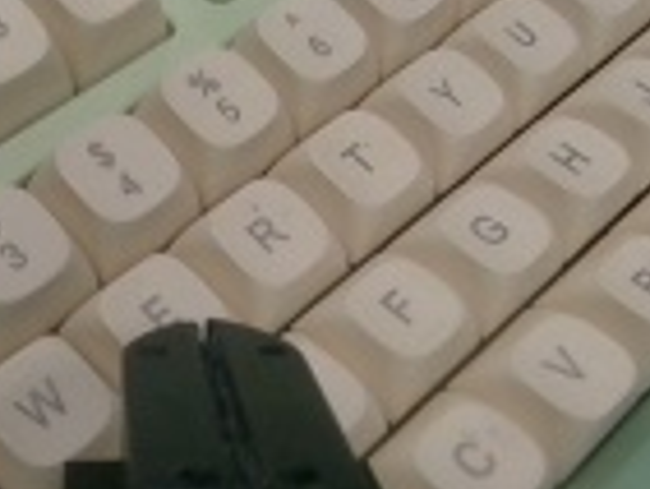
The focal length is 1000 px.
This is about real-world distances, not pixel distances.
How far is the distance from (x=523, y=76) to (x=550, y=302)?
0.038 meters

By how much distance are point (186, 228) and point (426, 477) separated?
0.045m

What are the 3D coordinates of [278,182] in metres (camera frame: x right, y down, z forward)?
(-0.007, -0.008, 0.140)

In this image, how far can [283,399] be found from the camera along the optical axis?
3.44 inches

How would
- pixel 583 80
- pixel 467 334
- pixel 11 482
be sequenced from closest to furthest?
pixel 11 482
pixel 467 334
pixel 583 80

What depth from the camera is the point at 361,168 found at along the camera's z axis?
0.143 m

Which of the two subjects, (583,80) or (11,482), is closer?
(11,482)

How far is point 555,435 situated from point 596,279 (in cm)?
2.5

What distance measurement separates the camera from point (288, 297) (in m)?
0.130

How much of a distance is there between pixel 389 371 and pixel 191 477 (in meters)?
0.053

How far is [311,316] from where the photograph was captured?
5.14 inches

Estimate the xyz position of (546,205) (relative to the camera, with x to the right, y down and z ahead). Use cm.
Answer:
(2.9, -0.5, 14.8)

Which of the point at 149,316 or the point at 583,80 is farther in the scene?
the point at 583,80

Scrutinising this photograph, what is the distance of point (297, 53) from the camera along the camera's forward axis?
14.9 cm

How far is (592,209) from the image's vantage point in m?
0.150

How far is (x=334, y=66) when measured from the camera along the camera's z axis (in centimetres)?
15.0

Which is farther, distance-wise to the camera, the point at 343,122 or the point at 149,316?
the point at 343,122

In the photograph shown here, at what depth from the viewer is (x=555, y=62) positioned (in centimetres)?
16.4

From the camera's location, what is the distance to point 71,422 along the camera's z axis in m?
0.111

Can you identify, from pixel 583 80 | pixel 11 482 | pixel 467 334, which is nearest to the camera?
pixel 11 482

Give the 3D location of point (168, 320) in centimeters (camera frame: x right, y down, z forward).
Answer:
(-1.9, 0.9, 12.2)

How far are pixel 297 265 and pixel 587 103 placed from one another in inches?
2.20
